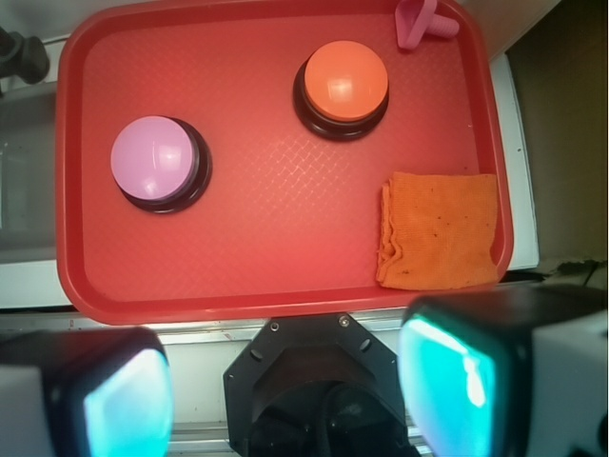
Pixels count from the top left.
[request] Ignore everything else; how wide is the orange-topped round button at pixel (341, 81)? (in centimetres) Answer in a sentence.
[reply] The orange-topped round button at pixel (341, 81) measures 6.7 centimetres across.
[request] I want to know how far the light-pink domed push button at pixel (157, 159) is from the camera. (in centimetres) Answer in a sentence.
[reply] The light-pink domed push button at pixel (157, 159) appears at a camera distance of 25.3 centimetres.
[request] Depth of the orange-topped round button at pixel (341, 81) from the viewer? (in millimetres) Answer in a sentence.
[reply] The orange-topped round button at pixel (341, 81) sits 246 millimetres from the camera.
